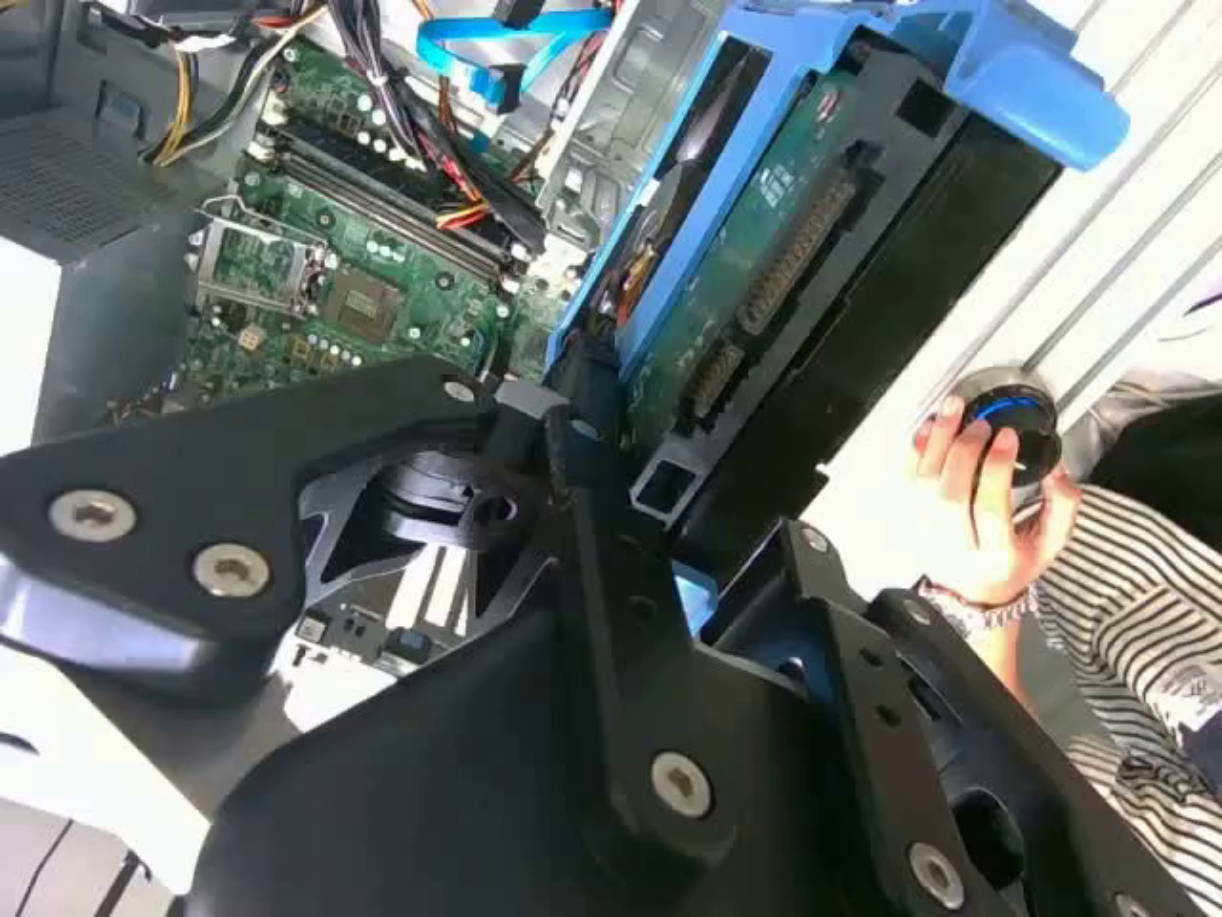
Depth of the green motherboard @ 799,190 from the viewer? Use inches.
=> around 4.4 in
